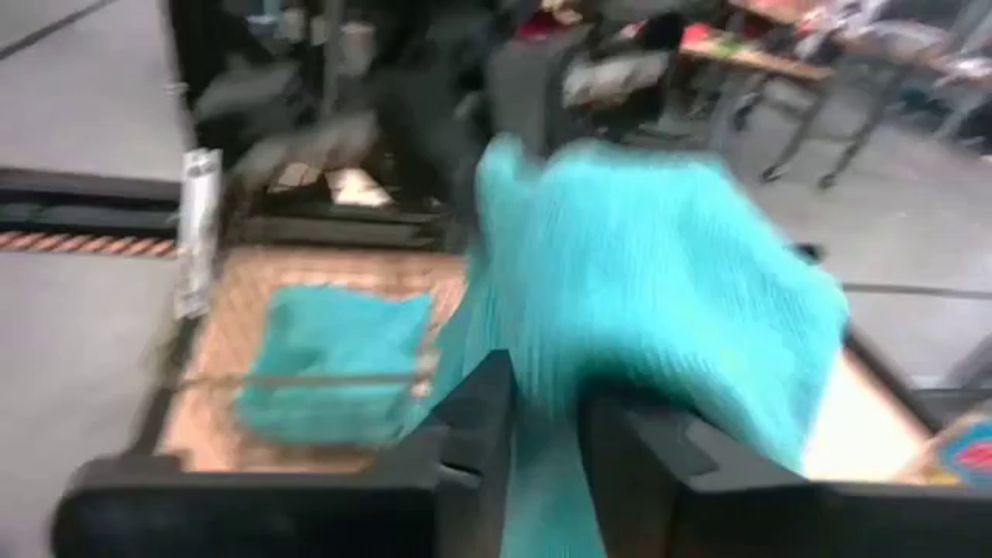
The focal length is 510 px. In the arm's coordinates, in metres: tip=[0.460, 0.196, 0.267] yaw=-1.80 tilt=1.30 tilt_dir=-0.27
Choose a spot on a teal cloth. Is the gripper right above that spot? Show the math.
Teal cloth: pixel (343, 332)
Where the gripper would land: (549, 366)
Gap right in the image ≈ -0.113 m
Gap up in the image ≈ 0.238 m
Image right, in the arm's axes = (cos(yaw), sin(yaw)) = (cos(-1.80), sin(-1.80)) = (-0.227, -0.974)
Image up, in the arm's axes = (-sin(yaw), cos(yaw)) = (0.974, -0.227)
Move = gap right * image right + gap up * image up = -0.113 * (-0.227, -0.974) + 0.238 * (0.974, -0.227) = (0.257, 0.056) m
New position = tip + move = (0.460, 0.196) + (0.257, 0.056) = (0.717, 0.252) m
Distance to move = sqrt(0.257^2 + 0.056^2) = 0.263 m
Lined up (within 0.02 m)? 0.263 >= 0.02, so no
